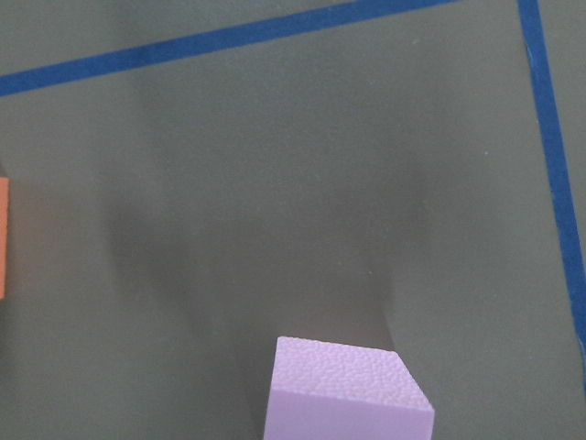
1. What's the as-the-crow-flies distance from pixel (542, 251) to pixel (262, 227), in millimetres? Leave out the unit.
142
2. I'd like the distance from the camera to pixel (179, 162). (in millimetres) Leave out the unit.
211
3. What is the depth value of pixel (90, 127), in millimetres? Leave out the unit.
210
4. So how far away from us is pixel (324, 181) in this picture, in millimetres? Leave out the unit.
212
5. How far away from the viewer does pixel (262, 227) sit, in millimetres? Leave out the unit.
213
